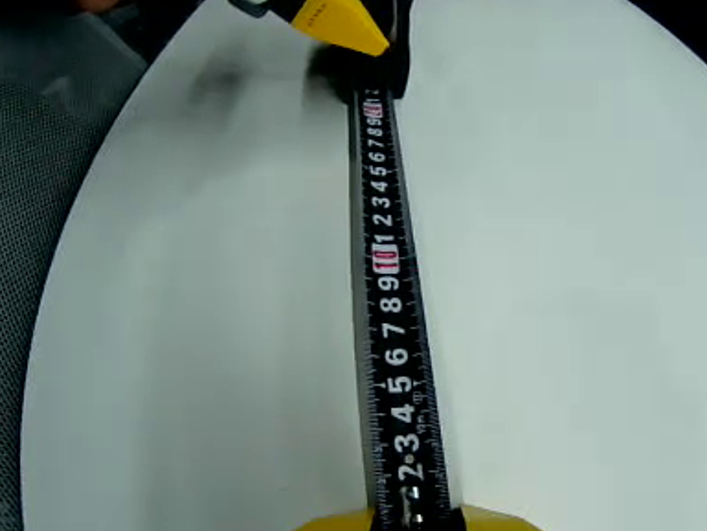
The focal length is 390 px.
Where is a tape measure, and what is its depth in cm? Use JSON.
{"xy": [401, 418], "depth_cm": 12.8}
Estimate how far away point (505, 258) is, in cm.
16.3
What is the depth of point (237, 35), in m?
0.260
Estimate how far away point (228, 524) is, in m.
0.123
